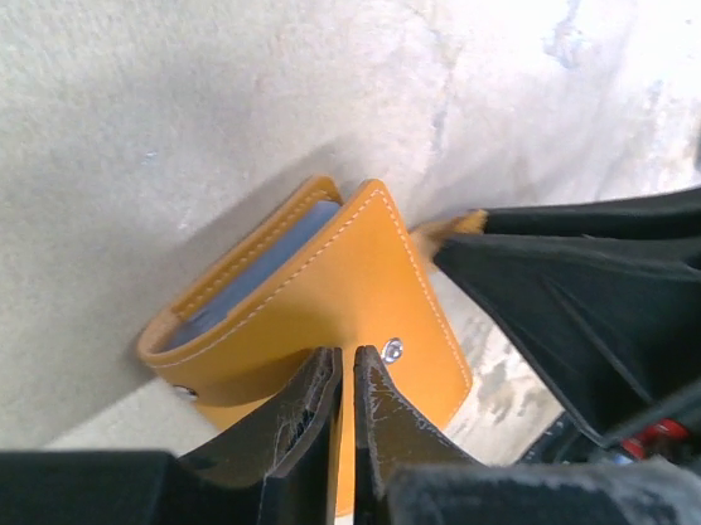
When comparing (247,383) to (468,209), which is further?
(468,209)

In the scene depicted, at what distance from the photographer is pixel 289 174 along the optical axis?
0.154 metres

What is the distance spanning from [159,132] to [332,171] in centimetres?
5.4

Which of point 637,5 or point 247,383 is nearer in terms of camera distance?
point 247,383

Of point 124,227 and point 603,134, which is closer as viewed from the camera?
point 124,227

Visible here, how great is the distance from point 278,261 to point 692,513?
0.127 m

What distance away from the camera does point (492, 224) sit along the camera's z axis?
18.6cm

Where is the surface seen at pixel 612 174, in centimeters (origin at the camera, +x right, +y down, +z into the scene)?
(14.7, -5.0, 29.7)

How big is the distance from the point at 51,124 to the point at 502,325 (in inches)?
5.49

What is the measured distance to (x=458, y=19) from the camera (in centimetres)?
17.9

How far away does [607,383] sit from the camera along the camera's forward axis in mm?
166

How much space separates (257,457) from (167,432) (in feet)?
0.300

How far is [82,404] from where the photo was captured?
13.6 cm

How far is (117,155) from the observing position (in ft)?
0.402

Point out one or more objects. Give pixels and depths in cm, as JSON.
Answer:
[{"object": "small metal snap", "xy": [395, 349], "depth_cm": 16.9}]

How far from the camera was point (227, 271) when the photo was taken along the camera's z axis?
14.6cm

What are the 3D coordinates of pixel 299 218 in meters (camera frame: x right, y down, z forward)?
(-0.014, -0.012, 0.155)

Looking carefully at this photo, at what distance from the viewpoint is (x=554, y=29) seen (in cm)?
21.6
